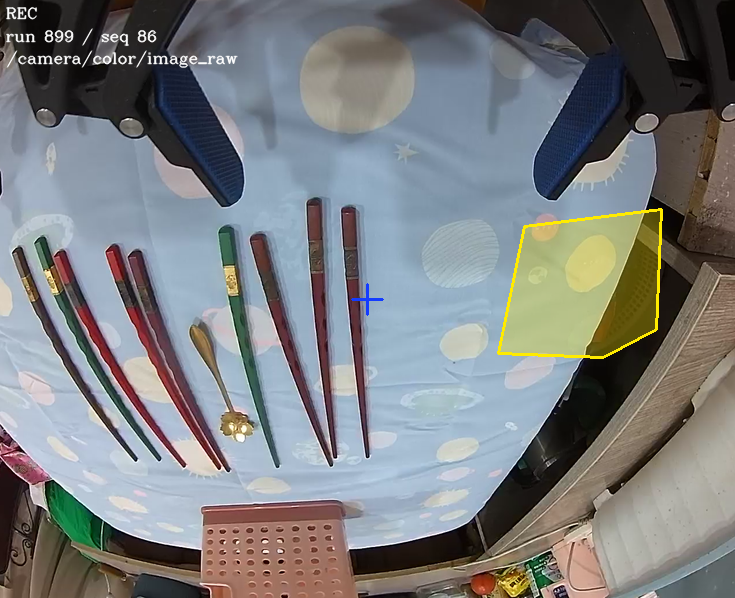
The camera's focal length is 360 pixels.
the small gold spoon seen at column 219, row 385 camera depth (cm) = 24
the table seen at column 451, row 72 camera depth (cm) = 14
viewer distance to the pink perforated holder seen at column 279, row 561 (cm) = 31
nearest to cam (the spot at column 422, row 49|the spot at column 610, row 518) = spot at column 422, row 49
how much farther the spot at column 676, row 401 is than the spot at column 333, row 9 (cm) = 13
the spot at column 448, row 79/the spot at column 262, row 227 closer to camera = spot at column 448, row 79
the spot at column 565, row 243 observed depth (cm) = 20
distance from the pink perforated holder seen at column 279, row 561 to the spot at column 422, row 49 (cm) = 46
